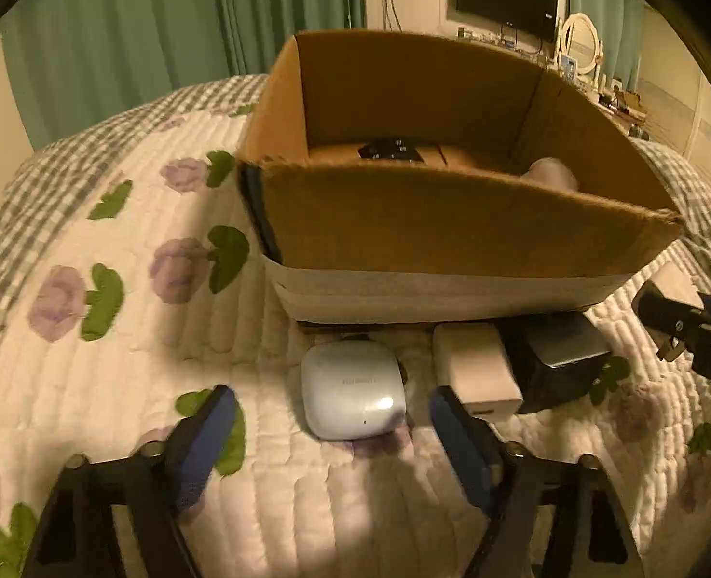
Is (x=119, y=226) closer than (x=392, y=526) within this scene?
No

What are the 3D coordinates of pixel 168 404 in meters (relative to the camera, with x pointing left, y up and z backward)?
(0.087, -0.053, -0.111)

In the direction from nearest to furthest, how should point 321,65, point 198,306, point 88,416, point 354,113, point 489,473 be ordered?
point 489,473 < point 88,416 < point 198,306 < point 321,65 < point 354,113

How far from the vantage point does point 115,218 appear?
14.9 centimetres

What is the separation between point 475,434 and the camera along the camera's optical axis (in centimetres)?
7.7

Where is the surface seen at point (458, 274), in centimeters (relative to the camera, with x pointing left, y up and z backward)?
(-3.7, 0.5, -10.2)

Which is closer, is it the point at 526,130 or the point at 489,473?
the point at 489,473

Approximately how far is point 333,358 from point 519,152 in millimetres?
266

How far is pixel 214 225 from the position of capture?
17.7 centimetres

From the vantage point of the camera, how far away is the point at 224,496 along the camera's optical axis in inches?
3.42

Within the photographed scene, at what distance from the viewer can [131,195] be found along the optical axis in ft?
0.542

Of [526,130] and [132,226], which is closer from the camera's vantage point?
[132,226]

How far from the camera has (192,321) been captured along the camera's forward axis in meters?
0.141

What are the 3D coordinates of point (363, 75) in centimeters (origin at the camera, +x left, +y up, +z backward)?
(-1.0, 16.6, -18.6)

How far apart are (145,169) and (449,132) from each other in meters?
0.266

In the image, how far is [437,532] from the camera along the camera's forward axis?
0.088 meters

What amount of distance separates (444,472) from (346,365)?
0.069m

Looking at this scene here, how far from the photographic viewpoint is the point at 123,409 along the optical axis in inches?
3.90

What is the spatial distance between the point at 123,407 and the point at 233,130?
26.1cm

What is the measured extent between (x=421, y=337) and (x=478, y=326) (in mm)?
33

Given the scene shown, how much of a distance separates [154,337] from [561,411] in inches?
9.14

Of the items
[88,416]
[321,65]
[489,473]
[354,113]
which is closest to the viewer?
[489,473]

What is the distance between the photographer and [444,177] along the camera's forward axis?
0.218 feet
